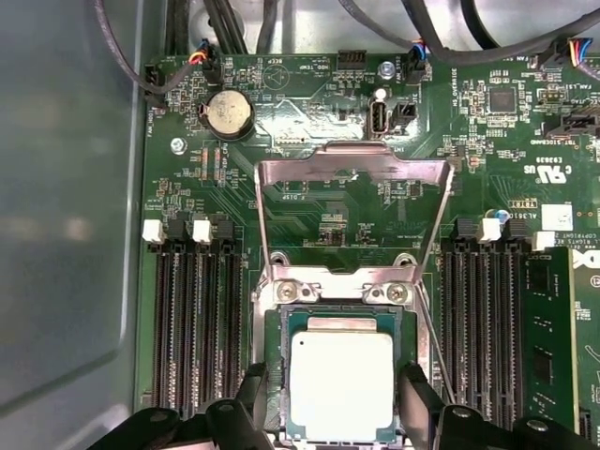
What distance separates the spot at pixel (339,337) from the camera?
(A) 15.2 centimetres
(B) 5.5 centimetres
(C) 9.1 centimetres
(A) 15.2 centimetres
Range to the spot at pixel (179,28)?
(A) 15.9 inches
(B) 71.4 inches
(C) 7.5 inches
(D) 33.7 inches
(C) 7.5 inches
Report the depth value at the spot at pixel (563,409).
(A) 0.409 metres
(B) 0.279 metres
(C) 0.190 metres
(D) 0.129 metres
(D) 0.129 metres
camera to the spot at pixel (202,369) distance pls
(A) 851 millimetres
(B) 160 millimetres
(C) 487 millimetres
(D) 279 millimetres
(B) 160 millimetres
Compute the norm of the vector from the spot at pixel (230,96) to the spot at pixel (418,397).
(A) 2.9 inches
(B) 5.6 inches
(B) 5.6 inches
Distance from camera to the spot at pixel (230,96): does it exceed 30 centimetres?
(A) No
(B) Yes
(A) No
